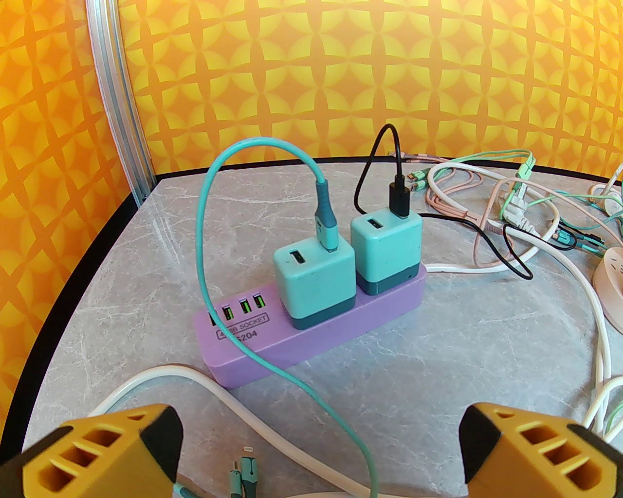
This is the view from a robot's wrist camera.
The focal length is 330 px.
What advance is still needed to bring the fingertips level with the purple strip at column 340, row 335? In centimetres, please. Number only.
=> 10.0
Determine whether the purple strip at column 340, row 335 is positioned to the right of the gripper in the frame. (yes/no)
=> yes
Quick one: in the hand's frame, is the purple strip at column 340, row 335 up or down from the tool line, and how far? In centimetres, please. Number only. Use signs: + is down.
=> 5.5
